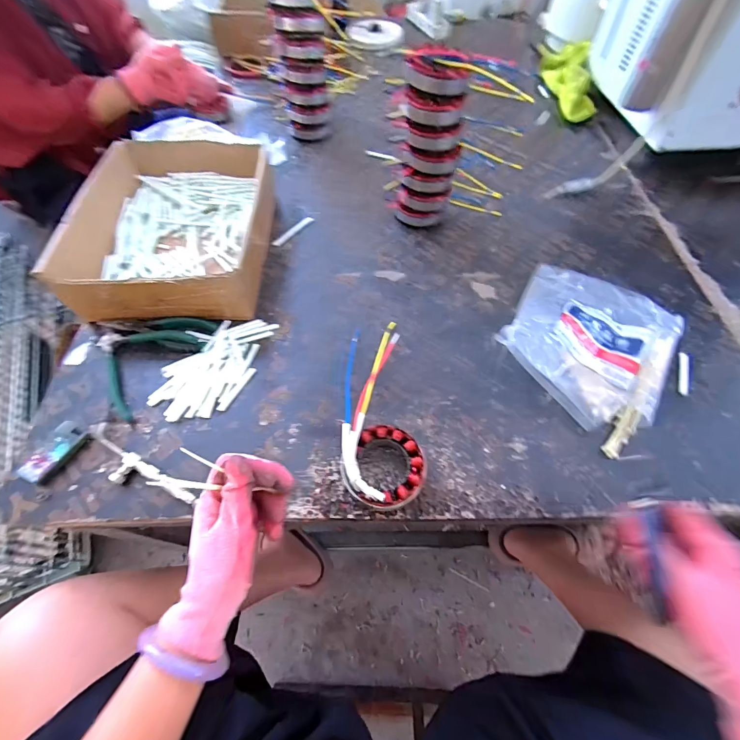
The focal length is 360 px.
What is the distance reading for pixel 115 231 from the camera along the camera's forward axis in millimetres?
558

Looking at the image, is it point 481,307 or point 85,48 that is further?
point 85,48

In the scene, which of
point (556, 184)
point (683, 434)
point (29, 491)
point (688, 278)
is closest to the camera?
point (29, 491)

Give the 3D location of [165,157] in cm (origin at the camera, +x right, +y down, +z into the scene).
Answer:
(-42.8, -44.3, 76.1)

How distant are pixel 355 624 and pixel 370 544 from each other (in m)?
0.20

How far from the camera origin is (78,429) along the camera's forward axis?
1.372 feet

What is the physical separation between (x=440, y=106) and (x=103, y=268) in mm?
525

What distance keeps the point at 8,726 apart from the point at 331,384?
0.41 metres

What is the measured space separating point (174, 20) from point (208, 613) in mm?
1389

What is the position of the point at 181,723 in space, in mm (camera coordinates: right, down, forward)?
(-138, 259, 267)

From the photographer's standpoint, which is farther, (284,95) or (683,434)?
(284,95)

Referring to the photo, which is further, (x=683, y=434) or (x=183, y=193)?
(x=183, y=193)

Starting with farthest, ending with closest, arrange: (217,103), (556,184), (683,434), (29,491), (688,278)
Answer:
(217,103)
(556,184)
(688,278)
(683,434)
(29,491)

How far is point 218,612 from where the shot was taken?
0.28 metres

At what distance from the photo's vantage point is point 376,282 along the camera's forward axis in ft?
1.83

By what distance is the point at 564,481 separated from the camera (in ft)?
1.32

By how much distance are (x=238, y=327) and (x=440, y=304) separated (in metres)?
0.29

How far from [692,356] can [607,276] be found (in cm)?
16.9

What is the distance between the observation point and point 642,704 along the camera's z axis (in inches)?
17.92

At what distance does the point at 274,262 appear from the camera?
0.58 m

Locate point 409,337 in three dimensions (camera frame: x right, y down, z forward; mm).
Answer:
(54, -46, 508)

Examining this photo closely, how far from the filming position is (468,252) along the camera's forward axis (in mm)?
604

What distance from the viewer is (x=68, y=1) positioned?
0.74 meters
